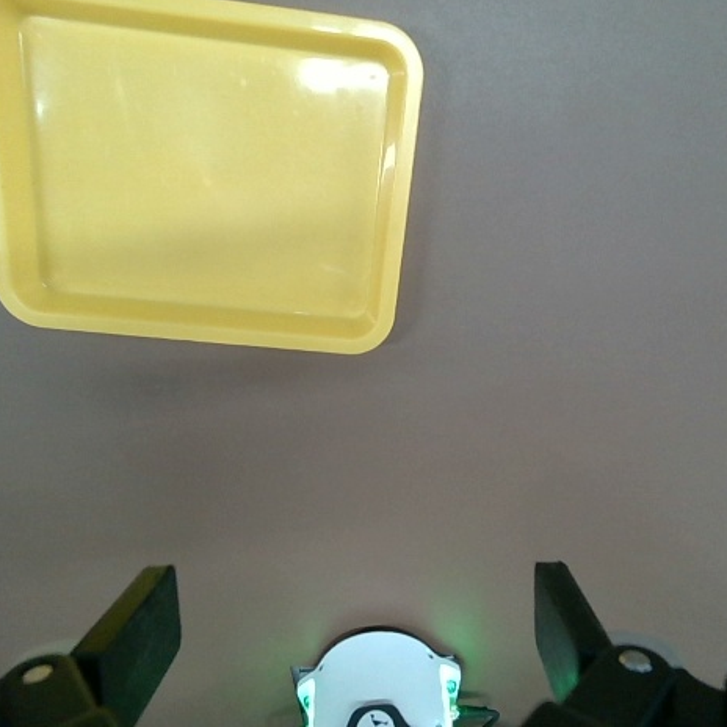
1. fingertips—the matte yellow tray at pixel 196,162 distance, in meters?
approximately 0.430 m
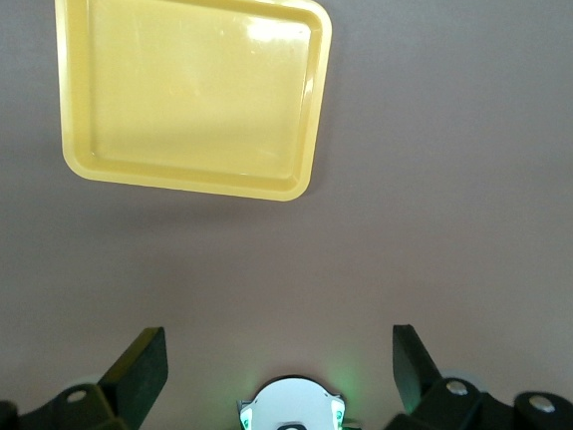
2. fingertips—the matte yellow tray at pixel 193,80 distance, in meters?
approximately 0.436 m
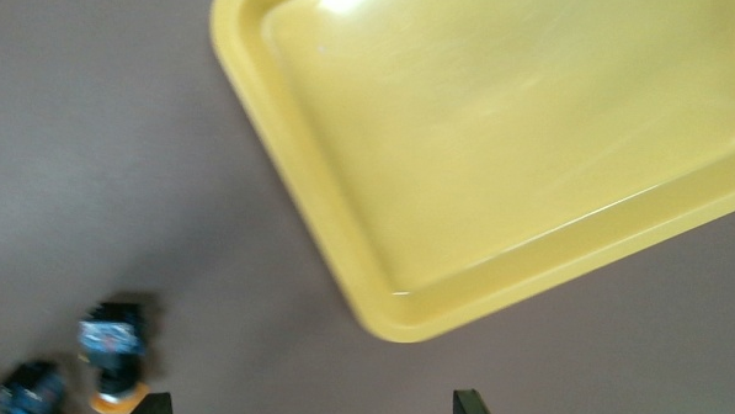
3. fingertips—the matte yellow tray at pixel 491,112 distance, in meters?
approximately 0.229 m
